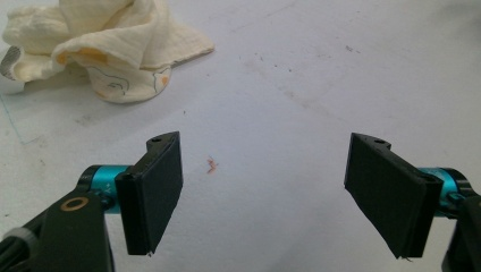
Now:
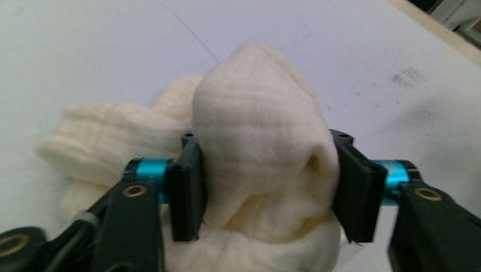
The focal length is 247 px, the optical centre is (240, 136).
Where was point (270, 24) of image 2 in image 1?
out of view
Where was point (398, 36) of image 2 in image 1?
out of view
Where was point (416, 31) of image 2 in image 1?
out of view
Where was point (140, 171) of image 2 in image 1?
on the gripper
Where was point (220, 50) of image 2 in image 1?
out of view
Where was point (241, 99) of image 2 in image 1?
out of view
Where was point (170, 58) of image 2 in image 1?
out of view
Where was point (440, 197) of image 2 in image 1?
on the gripper
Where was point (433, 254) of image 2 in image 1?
on the gripper
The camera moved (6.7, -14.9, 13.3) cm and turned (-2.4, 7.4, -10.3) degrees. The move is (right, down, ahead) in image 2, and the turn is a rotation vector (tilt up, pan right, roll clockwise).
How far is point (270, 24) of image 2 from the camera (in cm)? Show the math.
Match in image 1: out of view, so can't triangulate
Estimated depth ~ 25.6 cm
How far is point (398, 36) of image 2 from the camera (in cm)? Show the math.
Match in image 1: out of view, so can't triangulate
Estimated depth ~ 31.4 cm
